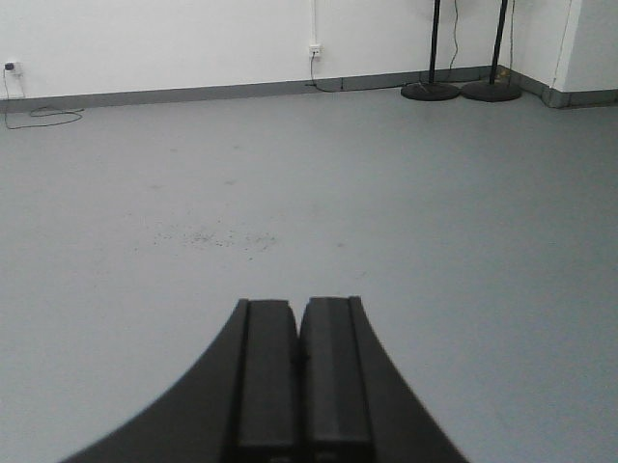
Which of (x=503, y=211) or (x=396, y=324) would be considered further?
(x=503, y=211)

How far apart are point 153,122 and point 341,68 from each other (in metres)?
1.391

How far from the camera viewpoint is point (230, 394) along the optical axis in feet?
0.343

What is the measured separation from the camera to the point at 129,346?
53.52 inches

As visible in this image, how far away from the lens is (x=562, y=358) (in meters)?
1.265

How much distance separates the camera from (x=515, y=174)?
2.217m

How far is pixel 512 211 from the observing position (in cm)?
192.4

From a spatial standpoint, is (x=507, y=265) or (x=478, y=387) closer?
(x=478, y=387)

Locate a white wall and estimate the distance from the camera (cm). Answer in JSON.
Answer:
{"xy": [194, 40], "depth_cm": 329.6}

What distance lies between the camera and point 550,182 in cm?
213.1

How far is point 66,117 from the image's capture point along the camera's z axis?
3.260 metres

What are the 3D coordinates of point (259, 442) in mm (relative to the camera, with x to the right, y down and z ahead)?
(-8, 46, 96)

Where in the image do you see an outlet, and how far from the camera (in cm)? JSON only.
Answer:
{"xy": [316, 49], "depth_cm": 336.2}

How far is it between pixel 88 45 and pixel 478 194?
270.1 centimetres

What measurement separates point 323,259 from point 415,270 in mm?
316

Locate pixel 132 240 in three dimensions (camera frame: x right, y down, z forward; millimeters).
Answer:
(-642, 113, 1859)

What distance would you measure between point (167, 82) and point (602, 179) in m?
2.725

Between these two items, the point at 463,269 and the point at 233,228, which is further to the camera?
the point at 233,228

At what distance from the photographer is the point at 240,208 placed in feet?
6.716
